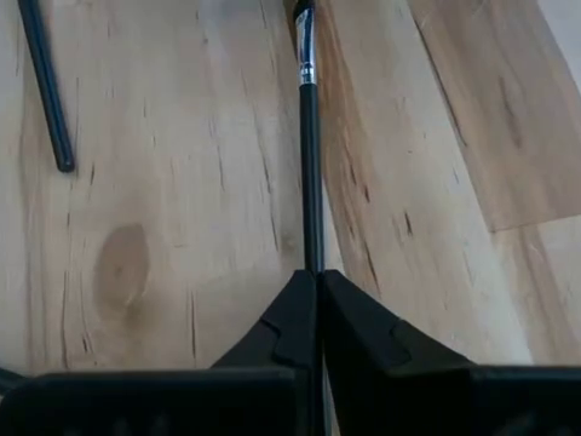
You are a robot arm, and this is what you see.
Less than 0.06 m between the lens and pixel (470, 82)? no
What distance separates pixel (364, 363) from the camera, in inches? 2.6 in
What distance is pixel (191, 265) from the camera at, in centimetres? 11.4 cm
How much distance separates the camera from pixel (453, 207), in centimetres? 11.7 cm
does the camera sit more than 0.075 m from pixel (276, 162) yes
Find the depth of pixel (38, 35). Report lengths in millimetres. 135 mm
